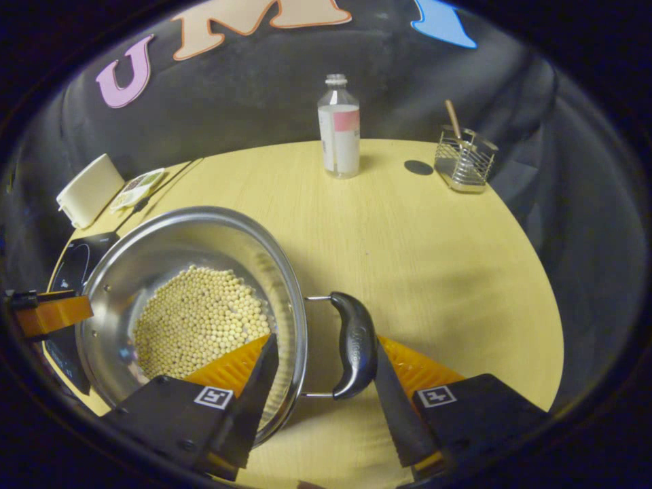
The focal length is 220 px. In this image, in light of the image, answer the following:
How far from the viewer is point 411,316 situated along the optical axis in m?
0.183

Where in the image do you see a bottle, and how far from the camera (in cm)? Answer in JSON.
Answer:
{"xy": [339, 129], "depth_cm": 26.2}

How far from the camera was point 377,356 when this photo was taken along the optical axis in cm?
11.3

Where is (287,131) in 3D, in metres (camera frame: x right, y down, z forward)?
(-0.085, -0.288, 0.422)

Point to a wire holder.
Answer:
(465, 159)

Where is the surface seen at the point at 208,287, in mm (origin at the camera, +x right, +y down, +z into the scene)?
(-130, 54, 213)

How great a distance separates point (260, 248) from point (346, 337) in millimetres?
95

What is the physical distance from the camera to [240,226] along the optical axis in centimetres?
16.7

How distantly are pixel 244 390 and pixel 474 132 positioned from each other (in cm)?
47.2

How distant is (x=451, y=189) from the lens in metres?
0.300

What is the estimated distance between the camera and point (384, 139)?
17.02 inches

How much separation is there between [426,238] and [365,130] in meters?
0.327

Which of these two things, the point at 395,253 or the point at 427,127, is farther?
the point at 427,127

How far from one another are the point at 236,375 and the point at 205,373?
0.017 meters

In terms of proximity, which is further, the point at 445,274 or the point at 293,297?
the point at 445,274

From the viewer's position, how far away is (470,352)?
149mm

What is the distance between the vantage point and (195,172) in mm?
417

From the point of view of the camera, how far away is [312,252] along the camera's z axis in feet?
0.798

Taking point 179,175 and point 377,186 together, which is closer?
point 377,186
